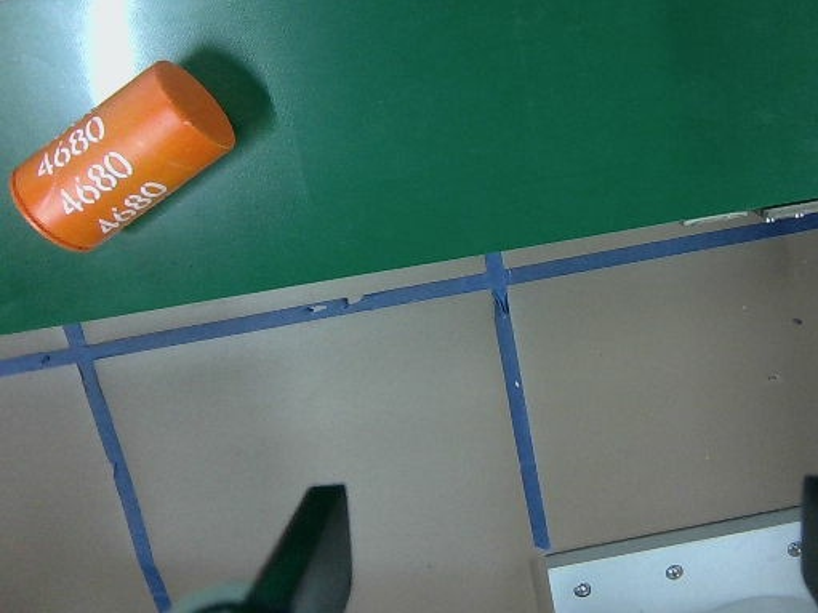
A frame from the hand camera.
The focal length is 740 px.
- does the orange cylinder fall within 50 centimetres of gripper tips
True or false?
= True.
